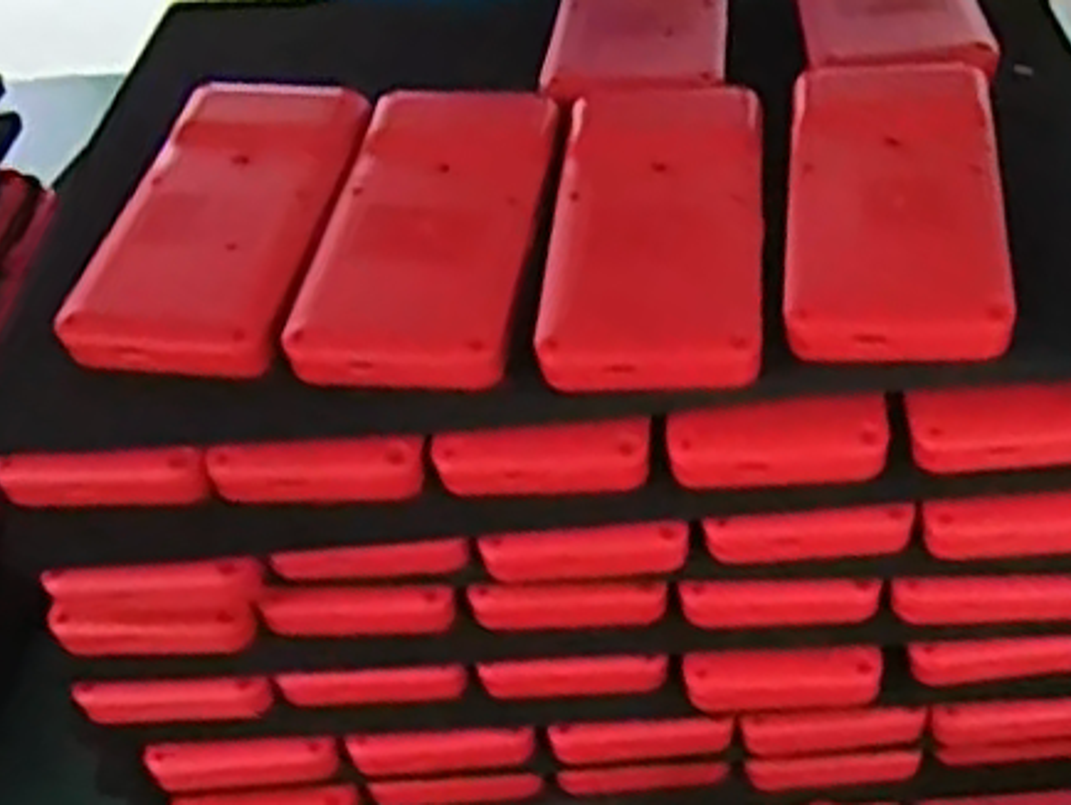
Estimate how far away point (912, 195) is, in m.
0.406
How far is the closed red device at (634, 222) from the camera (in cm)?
41.7
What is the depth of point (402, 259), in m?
0.412
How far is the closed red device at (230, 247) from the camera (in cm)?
42.9
